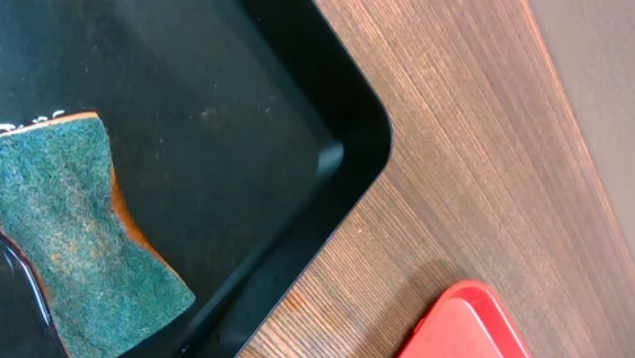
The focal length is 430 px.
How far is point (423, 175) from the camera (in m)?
0.31
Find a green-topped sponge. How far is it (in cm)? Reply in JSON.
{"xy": [70, 237], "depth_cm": 15.4}
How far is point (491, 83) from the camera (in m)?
0.35
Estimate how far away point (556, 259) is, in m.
0.41
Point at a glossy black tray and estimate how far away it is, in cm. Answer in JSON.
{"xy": [272, 119], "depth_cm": 23.2}
